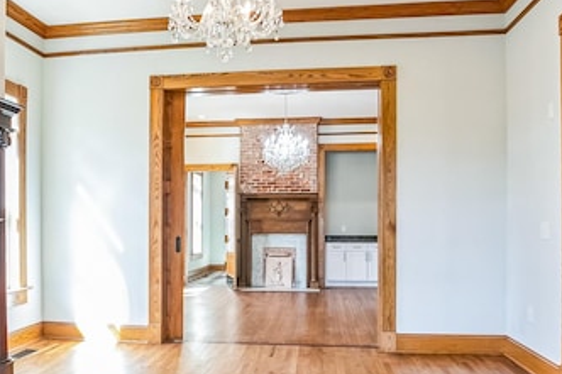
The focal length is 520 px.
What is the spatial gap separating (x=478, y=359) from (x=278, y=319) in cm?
259

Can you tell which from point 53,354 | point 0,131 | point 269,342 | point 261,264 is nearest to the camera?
point 0,131

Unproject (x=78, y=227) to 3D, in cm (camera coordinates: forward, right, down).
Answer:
(503, -204, 41)

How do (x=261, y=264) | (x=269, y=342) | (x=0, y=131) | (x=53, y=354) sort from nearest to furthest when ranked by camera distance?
(x=0, y=131) < (x=53, y=354) < (x=269, y=342) < (x=261, y=264)

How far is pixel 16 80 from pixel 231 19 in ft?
8.74

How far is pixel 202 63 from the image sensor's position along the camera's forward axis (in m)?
5.14

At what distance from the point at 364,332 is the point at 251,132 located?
5.14 metres

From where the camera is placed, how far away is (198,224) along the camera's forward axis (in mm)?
12072

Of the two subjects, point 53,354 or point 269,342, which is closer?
point 53,354

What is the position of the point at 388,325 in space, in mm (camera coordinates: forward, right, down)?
(4808, 963, 1278)

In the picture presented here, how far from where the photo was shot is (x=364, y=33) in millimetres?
5036

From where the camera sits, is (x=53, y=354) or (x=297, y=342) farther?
(x=297, y=342)

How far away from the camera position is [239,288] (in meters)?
9.53

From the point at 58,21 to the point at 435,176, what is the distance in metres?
3.90

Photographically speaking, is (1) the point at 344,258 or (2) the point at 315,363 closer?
(2) the point at 315,363

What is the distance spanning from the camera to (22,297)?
182 inches

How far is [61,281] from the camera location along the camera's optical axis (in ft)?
16.4

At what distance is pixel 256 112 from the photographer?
9284 mm

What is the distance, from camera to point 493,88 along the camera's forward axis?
16.3ft

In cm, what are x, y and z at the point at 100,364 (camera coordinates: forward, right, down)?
(411, -150, 148)

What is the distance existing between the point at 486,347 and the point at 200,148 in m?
6.78

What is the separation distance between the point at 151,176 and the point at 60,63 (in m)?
1.53

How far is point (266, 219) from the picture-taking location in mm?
10002
